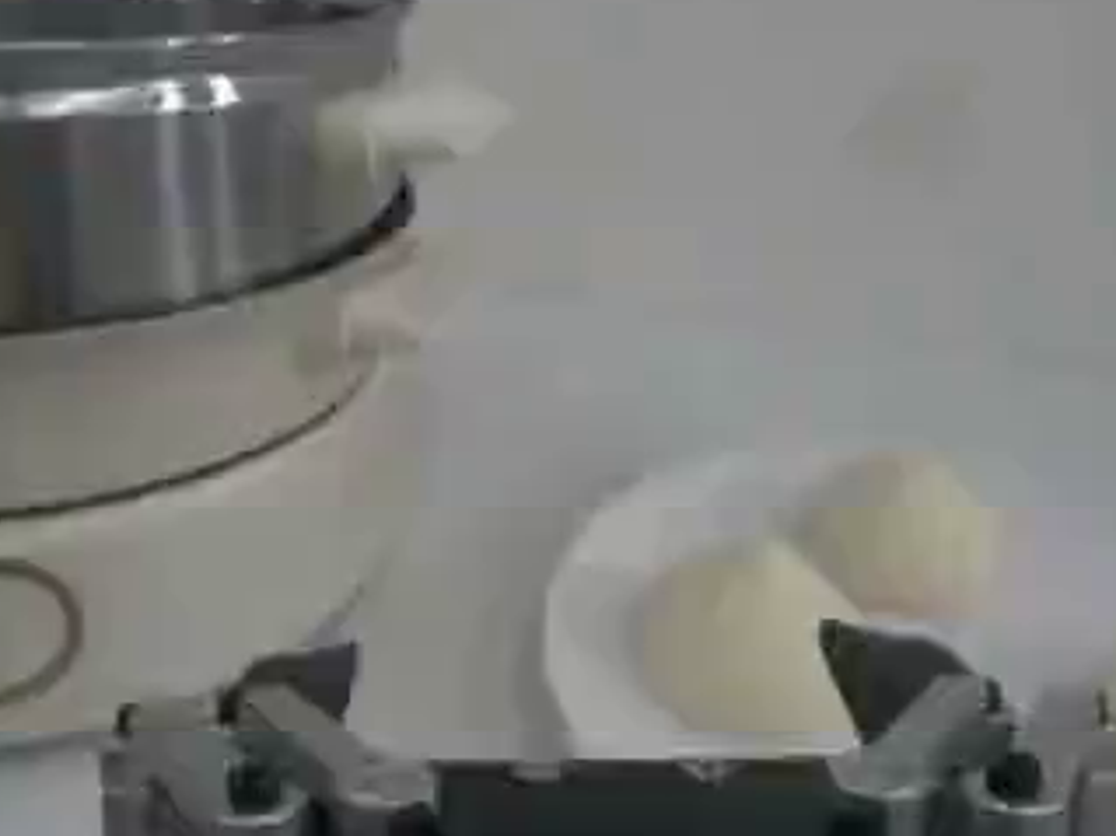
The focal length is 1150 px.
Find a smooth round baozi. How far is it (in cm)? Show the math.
Location: (893, 526)
Endpoints: (835, 473), (978, 606)
Size in the image = sqrt((978 - 835)**2 + (606 - 473)**2) = 195 px
Real size ~ 8.4 cm
Depth = focal length * real size / size in the image = 1150 * 8.4 / 195 = 49.5 cm
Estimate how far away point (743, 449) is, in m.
0.529
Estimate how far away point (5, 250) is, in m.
0.289
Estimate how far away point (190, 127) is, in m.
0.307
